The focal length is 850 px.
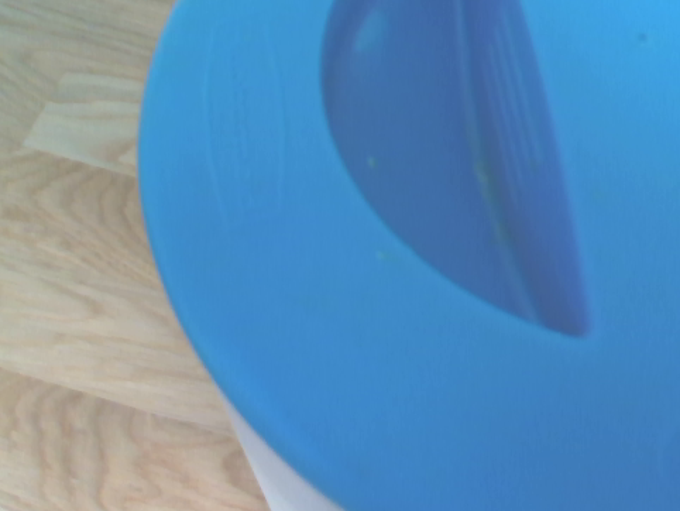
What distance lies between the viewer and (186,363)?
0.38 metres

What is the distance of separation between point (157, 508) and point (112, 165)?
17.3 cm

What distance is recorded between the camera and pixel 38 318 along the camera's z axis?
39.4 centimetres

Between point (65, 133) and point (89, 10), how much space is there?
83 mm

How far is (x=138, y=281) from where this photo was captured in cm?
40.3

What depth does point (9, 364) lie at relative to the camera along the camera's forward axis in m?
0.38

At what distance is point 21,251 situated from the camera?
0.41 metres

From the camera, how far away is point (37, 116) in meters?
0.45

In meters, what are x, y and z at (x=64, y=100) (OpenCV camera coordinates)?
(-0.144, -0.081, 0.451)

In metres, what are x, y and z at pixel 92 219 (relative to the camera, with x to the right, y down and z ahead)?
(-0.120, -0.017, 0.418)

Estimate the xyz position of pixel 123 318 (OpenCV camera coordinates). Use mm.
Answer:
(-99, 29, 394)

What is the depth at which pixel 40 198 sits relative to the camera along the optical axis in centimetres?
42.4

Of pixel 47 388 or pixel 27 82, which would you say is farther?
pixel 27 82

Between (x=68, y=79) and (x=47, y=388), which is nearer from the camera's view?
(x=47, y=388)

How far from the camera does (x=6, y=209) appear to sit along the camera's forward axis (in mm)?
421

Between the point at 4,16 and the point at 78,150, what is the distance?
10.3cm

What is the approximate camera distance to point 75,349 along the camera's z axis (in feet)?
1.27

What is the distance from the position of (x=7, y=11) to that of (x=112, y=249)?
0.544ft

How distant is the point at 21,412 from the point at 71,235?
0.289ft

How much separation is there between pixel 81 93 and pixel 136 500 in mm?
216

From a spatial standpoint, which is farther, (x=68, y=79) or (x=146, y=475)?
(x=68, y=79)
